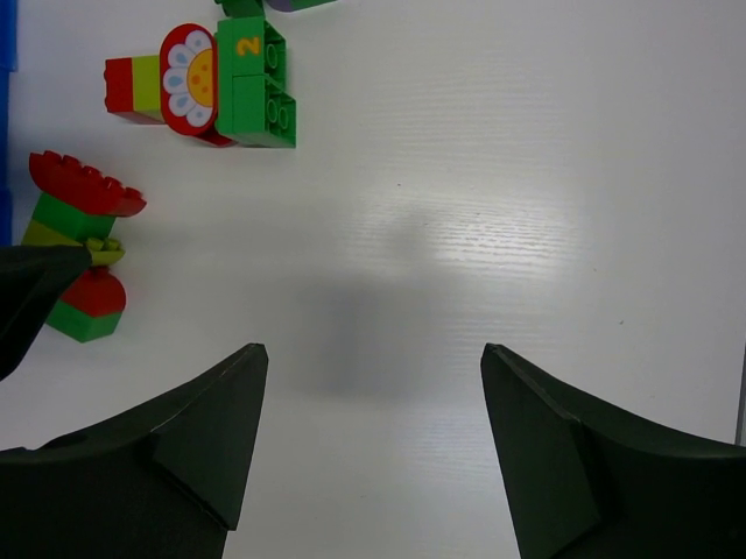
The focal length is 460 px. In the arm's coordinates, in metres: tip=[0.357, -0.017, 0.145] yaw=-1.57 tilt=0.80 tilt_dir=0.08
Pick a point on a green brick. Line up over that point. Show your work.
Green brick: pixel (55, 214)
Going straight down, the gripper lands at: (395, 303)
Gap right in the picture ≈ -0.214 m
Gap up in the picture ≈ 0.059 m
Picture right, in the arm's axes = (cos(yaw), sin(yaw)) = (cos(-1.57), sin(-1.57)) = (0.001, -1.000)
Picture up, in the arm's axes = (-sin(yaw), cos(yaw)) = (1.000, 0.001)
Move = gap right * picture right + gap up * picture up = -0.214 * (0.001, -1.000) + 0.059 * (1.000, 0.001) = (0.059, 0.214) m
New position = tip + move = (0.357, -0.017) + (0.059, 0.214) = (0.416, 0.197) m
Length of the move = sqrt(0.059^2 + 0.214^2) = 0.222 m
Lined up already (within 0.02 m)? 0.222 >= 0.02, so no
